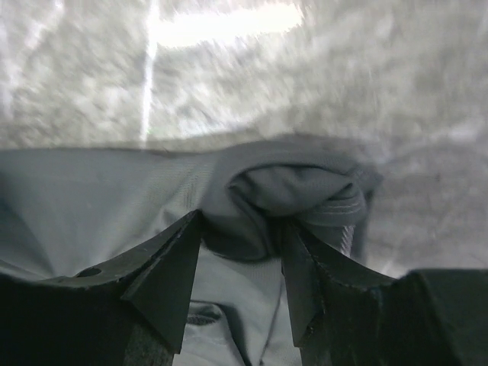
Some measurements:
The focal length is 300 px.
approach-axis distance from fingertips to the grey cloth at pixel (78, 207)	3.4 cm.
